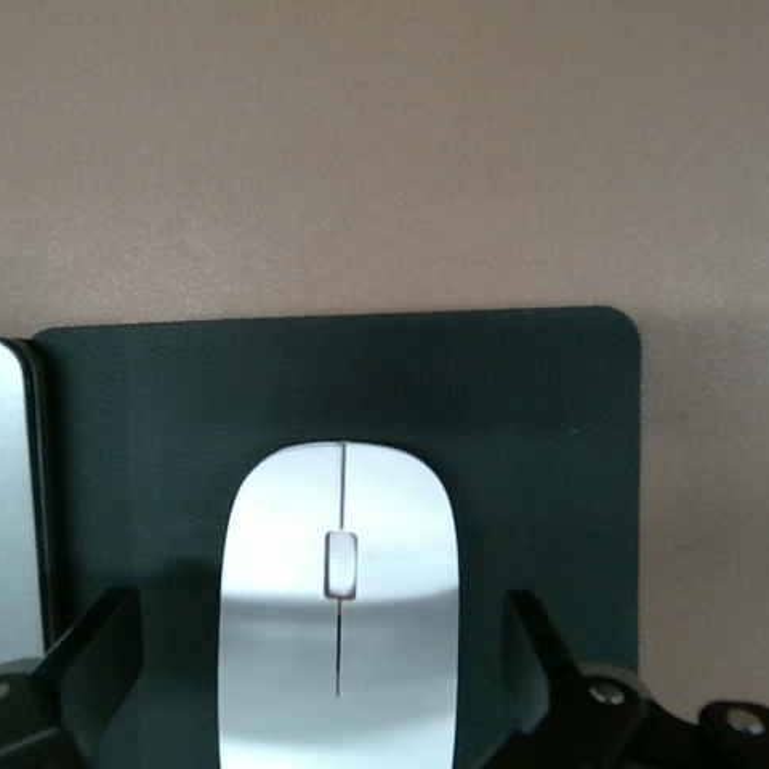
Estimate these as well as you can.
Operator: Looking at this frame, how far are the fingertips from the mouse seen at <340, 569>? A rough figure will do.
Robot: 1 inch
